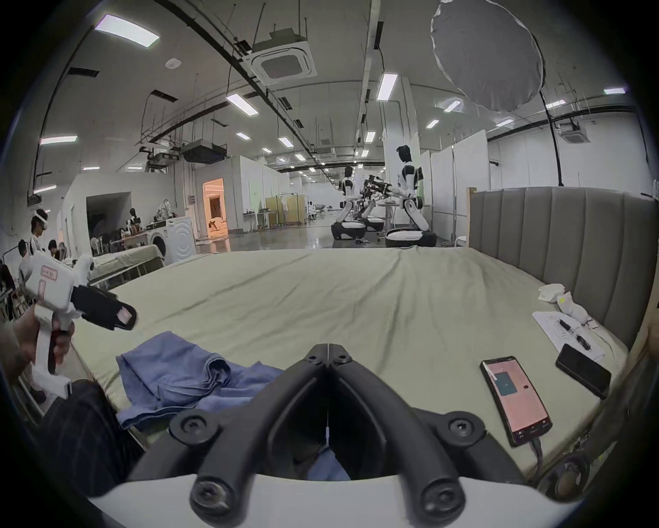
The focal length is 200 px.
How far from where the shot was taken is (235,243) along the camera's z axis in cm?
510.7

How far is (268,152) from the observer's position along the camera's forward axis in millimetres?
7639

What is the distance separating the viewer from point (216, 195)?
6.837 m

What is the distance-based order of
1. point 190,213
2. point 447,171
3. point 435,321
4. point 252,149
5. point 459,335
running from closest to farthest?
point 459,335 → point 435,321 → point 447,171 → point 190,213 → point 252,149

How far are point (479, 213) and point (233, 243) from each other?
5579 millimetres

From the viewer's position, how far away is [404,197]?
230.9 centimetres

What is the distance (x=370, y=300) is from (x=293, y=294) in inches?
8.82

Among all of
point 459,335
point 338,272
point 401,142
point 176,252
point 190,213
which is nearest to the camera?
point 459,335

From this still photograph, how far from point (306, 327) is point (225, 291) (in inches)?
14.12

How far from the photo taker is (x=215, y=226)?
709.9cm

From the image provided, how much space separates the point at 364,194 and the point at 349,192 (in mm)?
307

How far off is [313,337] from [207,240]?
7258 mm

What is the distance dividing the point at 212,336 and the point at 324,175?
8.183 meters

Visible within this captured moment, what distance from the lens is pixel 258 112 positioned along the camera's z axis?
12.410 feet

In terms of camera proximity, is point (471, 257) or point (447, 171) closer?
point (471, 257)

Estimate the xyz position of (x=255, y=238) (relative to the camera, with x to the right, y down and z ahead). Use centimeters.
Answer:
(-228.6, -80.1, 569.0)

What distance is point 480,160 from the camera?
187.0 cm

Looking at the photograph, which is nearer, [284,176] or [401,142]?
[401,142]

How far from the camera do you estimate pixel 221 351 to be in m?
0.312

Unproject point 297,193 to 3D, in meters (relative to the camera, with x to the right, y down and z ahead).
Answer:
(-1.338, -2.963, 7.726)

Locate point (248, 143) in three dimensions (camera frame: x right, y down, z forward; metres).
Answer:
(-3.655, -5.477, 7.234)

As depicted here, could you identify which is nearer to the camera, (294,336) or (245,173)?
(294,336)

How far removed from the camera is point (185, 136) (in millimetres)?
5152
